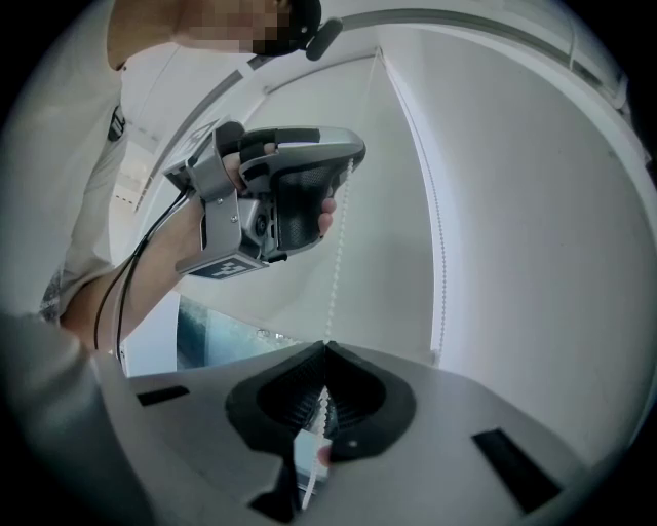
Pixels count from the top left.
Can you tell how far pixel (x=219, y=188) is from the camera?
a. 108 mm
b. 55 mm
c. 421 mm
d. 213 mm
a. 108 mm
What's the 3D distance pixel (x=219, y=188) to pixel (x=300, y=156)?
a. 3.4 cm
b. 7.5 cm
b. 7.5 cm
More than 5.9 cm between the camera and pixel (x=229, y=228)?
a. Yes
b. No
a. Yes
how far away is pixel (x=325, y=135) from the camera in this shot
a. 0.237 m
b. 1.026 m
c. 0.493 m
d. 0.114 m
d. 0.114 m
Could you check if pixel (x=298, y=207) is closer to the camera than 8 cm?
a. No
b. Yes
a. No
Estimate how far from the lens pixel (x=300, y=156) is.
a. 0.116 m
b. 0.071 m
a. 0.116 m
